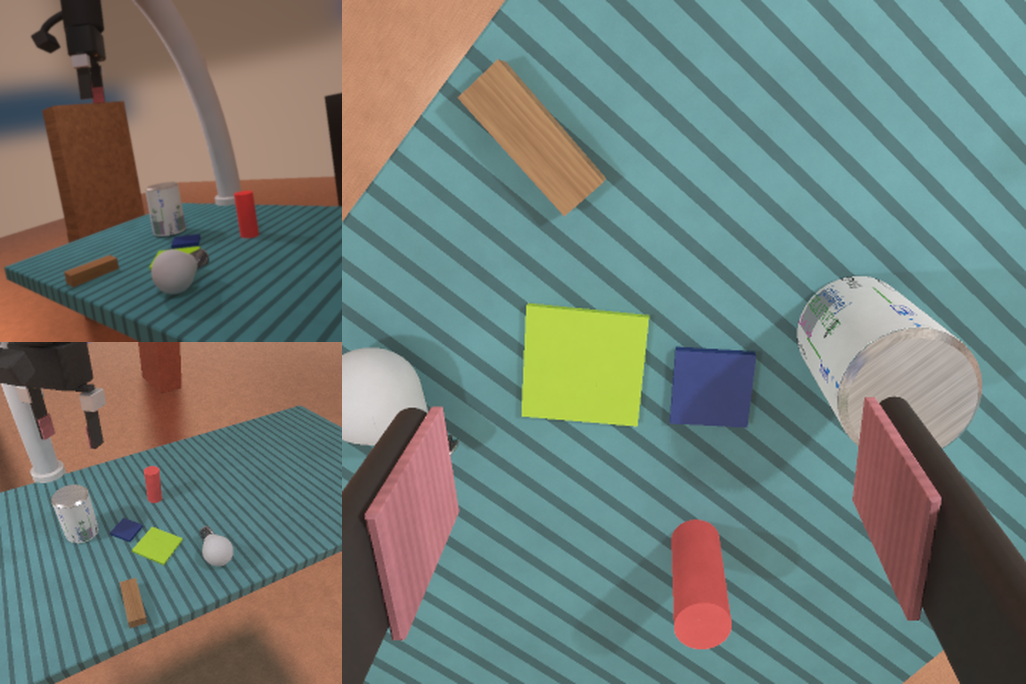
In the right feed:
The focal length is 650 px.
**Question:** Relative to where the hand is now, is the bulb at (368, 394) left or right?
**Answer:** The answer is left.

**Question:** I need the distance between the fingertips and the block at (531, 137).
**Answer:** approx 29.2 centimeters

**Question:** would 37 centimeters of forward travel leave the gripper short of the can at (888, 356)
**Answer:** no

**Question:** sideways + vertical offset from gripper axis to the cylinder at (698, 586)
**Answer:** It needs 2.5 centimeters right and 24.1 centimeters down.

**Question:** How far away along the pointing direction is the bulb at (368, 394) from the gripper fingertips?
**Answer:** About 24.0 centimeters.

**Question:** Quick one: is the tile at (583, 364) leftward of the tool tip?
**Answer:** yes

